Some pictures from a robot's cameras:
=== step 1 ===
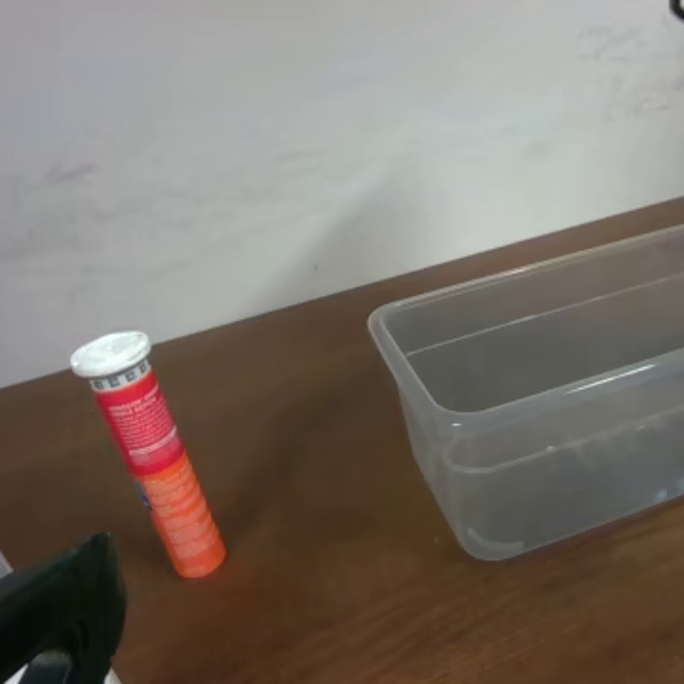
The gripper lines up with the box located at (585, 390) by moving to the right.
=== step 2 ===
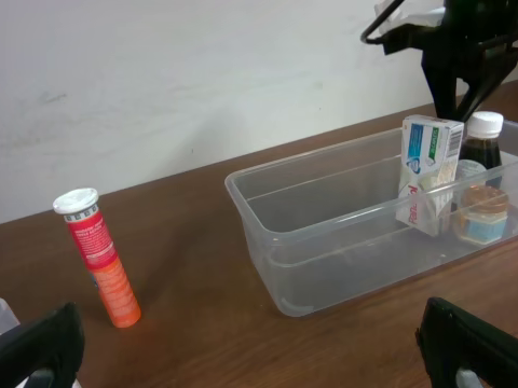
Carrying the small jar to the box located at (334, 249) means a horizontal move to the left in the frame.
